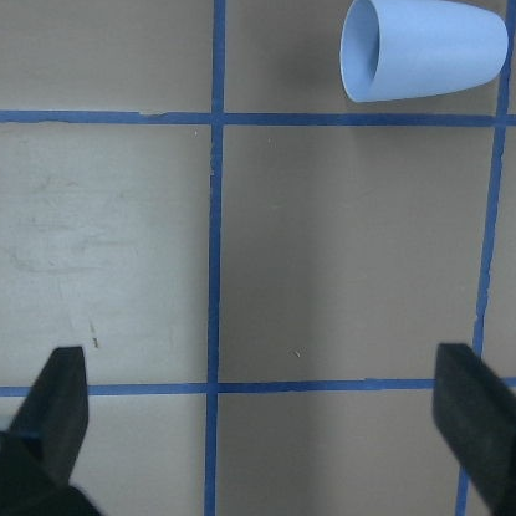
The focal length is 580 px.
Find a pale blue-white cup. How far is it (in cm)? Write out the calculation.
Location: (408, 46)
Opposite edges: (341, 47), (506, 47)
Span in the image = 506 - 341 = 165 px
Actual span ≈ 11.9 cm
Depth = focal length * actual span / span in the image = 580 * 11.9 / 165 = 41.8 cm
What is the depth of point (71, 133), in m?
0.47
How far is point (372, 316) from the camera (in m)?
0.51
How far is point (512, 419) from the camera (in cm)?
10.8
